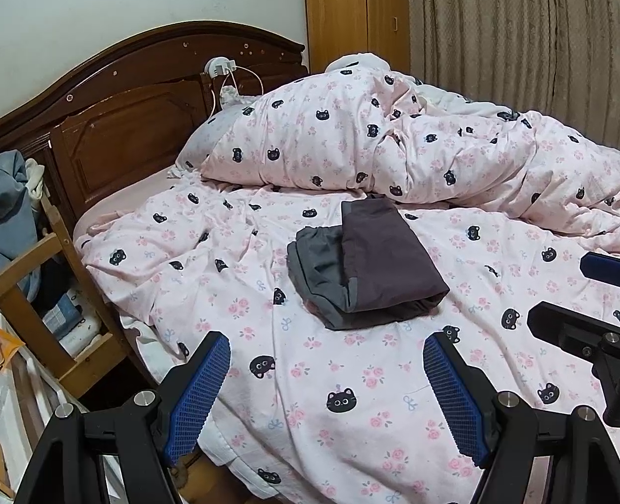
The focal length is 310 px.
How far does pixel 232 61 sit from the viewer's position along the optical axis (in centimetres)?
102.8

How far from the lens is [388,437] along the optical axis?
0.258 m

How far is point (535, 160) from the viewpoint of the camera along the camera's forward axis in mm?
503

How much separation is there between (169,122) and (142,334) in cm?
90.3

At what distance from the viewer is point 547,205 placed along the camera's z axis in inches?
18.79

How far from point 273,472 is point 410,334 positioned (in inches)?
9.87

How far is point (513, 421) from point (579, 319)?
0.294ft

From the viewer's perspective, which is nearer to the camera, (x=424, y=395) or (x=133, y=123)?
(x=424, y=395)

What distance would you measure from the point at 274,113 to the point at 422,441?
693 mm

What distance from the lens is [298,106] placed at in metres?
0.656

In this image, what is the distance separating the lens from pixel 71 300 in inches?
21.11

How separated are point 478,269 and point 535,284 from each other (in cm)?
11.4

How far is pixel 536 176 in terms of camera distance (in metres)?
0.493

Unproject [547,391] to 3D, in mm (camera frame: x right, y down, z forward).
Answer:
(294, 173, 263)

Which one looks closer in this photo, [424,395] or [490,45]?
[424,395]

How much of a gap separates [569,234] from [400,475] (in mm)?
576

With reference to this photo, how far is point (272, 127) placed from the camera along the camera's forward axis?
659mm

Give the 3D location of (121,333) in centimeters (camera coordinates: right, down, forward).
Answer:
(-38.3, 16.2, 51.4)

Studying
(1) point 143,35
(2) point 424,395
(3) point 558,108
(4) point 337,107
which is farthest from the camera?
(3) point 558,108

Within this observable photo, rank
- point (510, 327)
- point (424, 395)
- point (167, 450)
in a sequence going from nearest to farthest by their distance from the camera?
point (167, 450), point (424, 395), point (510, 327)

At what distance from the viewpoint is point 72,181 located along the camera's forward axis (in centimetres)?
78.1

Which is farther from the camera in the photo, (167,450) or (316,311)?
(316,311)

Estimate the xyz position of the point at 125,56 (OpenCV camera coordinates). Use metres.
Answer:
(-0.677, -0.708, 0.783)
